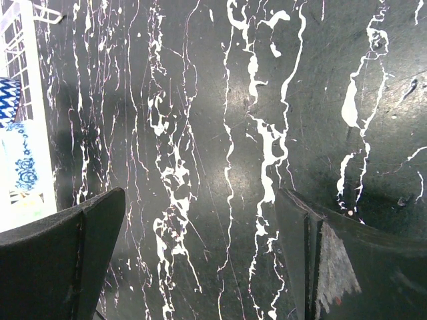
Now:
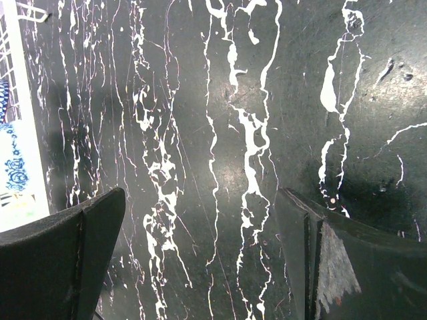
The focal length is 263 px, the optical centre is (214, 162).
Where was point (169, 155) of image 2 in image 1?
[183, 161]
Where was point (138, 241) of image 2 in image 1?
[147, 244]
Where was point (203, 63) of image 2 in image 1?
[223, 73]
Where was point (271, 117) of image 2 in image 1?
[291, 129]
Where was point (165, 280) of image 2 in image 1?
[173, 284]
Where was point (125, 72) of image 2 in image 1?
[140, 77]
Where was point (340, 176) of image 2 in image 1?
[359, 189]
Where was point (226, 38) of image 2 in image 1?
[247, 49]
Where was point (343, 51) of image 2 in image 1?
[366, 68]
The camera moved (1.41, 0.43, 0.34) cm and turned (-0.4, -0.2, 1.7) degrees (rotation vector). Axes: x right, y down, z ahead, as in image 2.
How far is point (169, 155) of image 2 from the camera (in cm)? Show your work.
In image 1: (183, 161)
Lens distortion: small
Without the rotation = (183, 161) rotated by (0.4, 0.2, -1.7) degrees = (184, 160)
Parallax in x = 184 - 169 = 15 px
Pixels from centre = 184 - 214 = -30 px
Depth = (focal length × move right - pixels from centre × move ahead) / parallax = (263 × 1.41 - (-30) × 0.34) / 15 = (370.83 - (-10.2)) / 15 = 381.03 / 15 = 25.4 cm
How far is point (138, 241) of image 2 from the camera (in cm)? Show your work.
In image 1: (147, 244)
Lens distortion: small
Without the rotation = (147, 244) rotated by (0.4, 0.2, -1.7) degrees = (151, 244)
Parallax in x = 151 - 138 = 13 px
Pixels from centre = 151 - 214 = -63 px
Depth = (focal length × move right - pixels from centre × move ahead) / parallax = (263 × 1.41 - (-63) × 0.34) / 13 = (370.83 - (-21.42)) / 13 = 392.25 / 13 = 30.2 cm
